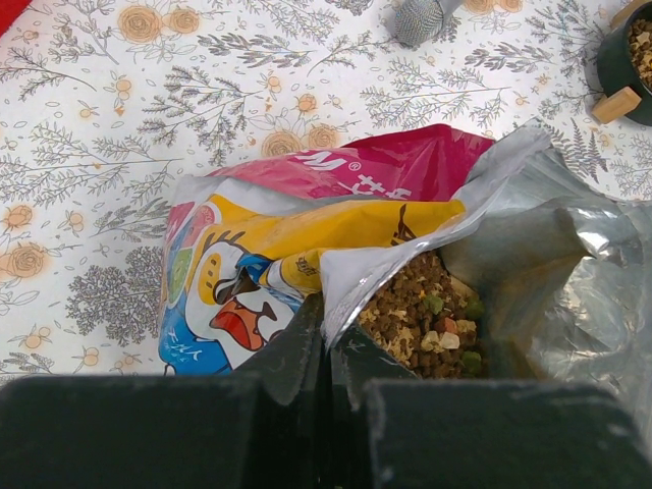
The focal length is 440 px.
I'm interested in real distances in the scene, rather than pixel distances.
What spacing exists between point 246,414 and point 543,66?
558mm

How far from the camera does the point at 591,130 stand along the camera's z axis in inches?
18.93

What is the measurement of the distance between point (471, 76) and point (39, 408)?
50.8cm

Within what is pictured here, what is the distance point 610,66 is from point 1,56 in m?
0.600

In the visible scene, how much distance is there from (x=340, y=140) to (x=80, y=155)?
0.237m

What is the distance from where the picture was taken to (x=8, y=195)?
0.375 metres

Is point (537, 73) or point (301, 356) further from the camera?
point (537, 73)

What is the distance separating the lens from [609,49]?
46.3 cm

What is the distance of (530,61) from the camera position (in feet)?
1.587

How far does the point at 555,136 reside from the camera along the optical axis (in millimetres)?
472

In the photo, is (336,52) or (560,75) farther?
(560,75)

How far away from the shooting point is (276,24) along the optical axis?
1.452 ft

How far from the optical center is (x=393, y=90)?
17.72 inches

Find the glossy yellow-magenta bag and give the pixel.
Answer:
[307,219]

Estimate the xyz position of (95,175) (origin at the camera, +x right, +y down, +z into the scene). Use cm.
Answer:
(-20.4, -6.1, 38.9)

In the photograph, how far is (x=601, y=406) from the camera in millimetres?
32

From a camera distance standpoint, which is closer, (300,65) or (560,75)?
(300,65)

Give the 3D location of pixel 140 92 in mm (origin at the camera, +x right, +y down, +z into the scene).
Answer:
(-172, -141, 408)
